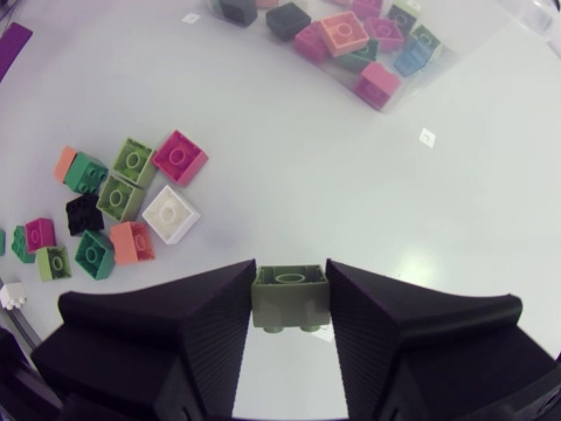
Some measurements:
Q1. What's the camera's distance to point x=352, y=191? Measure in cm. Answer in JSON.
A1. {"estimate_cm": 20.9}

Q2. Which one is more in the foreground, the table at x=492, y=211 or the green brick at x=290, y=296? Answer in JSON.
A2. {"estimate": "green brick"}

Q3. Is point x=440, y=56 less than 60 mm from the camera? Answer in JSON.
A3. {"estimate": false}

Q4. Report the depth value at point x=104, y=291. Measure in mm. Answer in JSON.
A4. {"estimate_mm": 198}

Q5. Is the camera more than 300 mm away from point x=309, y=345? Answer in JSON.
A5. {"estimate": false}

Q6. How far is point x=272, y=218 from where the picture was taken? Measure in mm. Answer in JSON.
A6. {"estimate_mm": 207}

